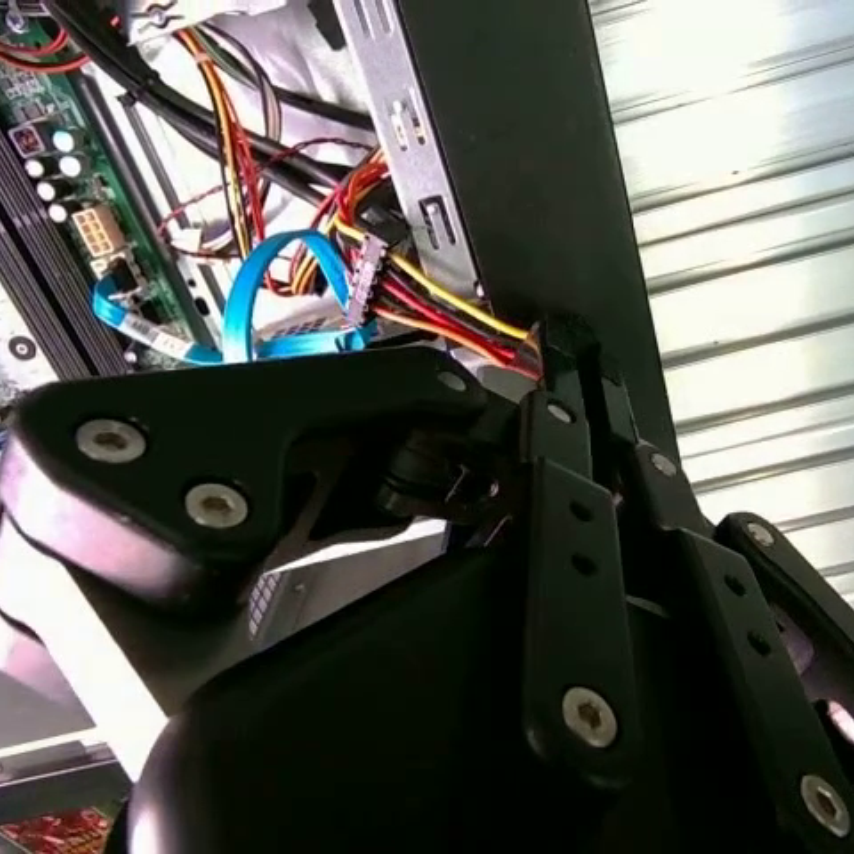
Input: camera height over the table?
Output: about 333 millimeters
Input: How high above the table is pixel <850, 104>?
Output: about 0 millimeters
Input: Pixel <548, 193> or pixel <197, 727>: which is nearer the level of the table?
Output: pixel <548, 193>
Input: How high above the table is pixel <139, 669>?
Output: about 286 millimeters
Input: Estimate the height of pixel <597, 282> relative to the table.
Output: about 176 millimeters
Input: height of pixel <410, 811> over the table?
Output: about 295 millimeters
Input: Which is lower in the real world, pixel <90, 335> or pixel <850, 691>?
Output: pixel <90, 335>
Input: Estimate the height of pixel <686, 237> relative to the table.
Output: about 0 millimeters
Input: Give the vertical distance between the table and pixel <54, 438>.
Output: about 273 millimeters
